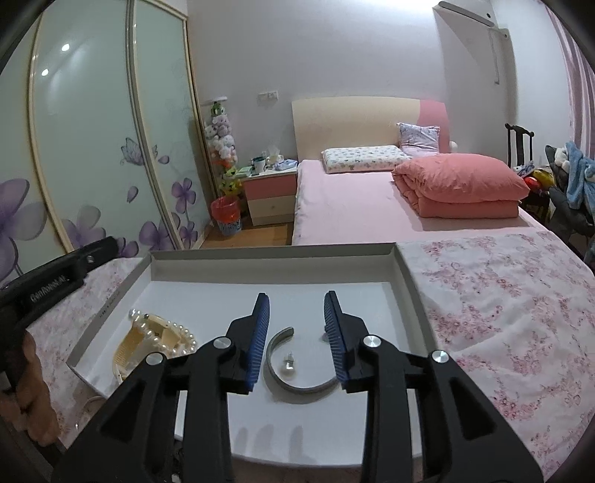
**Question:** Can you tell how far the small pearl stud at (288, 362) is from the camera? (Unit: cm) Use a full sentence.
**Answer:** The estimated depth of the small pearl stud at (288, 362) from the camera is 17.0 cm.

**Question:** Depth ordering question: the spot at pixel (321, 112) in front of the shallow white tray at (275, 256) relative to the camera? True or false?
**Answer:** False.

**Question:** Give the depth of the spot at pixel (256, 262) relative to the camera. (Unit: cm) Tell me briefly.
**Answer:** The spot at pixel (256, 262) sits 26.7 cm from the camera.

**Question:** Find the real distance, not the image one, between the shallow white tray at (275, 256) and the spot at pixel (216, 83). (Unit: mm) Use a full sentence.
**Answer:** The straight-line distance between the shallow white tray at (275, 256) and the spot at pixel (216, 83) is 2170 mm.

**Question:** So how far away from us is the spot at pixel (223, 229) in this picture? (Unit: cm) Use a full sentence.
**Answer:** From the viewpoint of this photo, the spot at pixel (223, 229) is 192.4 cm away.

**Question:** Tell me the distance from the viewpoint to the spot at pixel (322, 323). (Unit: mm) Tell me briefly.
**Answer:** The spot at pixel (322, 323) sits 200 mm from the camera.

